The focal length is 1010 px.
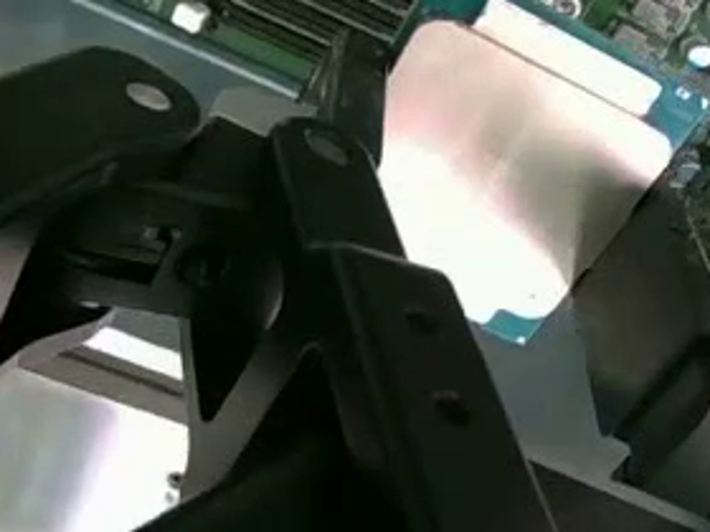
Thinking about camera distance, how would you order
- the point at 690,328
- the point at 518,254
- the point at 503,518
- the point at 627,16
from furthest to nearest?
the point at 627,16 > the point at 518,254 > the point at 690,328 > the point at 503,518

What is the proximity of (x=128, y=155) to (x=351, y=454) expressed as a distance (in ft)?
0.131

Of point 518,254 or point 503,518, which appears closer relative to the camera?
point 503,518

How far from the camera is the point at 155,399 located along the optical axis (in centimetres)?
22.0

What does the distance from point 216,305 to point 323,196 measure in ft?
0.062

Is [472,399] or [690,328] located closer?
[472,399]

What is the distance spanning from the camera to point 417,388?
79 millimetres

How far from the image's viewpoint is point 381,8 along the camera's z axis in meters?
0.318

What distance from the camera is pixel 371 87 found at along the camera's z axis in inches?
5.28

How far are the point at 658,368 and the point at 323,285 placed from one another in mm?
60

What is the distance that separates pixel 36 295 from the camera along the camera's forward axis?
0.106 metres

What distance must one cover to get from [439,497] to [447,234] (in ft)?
0.287

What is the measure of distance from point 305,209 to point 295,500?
3.3 centimetres

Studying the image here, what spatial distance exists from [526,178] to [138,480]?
314 mm

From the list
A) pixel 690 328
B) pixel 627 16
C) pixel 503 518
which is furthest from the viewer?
pixel 627 16

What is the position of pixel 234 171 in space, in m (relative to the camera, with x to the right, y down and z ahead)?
(-0.013, -0.011, 0.111)

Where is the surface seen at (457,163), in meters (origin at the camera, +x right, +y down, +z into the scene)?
(0.015, -0.015, 0.148)

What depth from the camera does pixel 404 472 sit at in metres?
0.072

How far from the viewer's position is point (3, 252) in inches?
3.50

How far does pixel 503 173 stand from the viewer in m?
0.148

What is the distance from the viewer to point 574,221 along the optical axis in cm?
15.1

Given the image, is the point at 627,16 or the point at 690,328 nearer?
the point at 690,328

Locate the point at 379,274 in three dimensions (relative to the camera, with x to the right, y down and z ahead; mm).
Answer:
(2, 1, 90)
